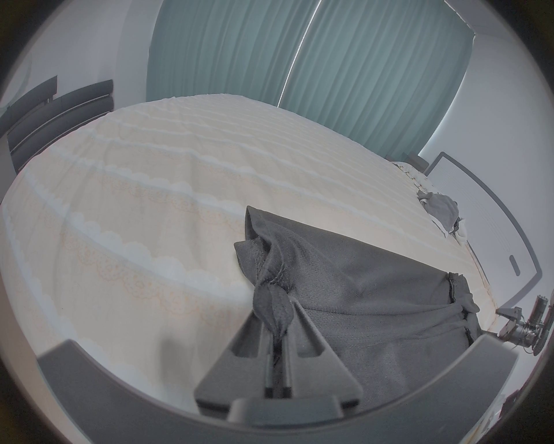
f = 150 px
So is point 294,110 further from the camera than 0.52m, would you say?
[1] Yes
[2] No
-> 1
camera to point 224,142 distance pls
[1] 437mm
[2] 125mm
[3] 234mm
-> 3
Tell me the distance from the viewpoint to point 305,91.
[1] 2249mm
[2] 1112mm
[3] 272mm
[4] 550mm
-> 2
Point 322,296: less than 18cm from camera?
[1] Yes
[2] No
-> 1
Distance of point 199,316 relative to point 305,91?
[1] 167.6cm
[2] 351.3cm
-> 1
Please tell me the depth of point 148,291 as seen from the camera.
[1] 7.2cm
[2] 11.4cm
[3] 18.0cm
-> 1
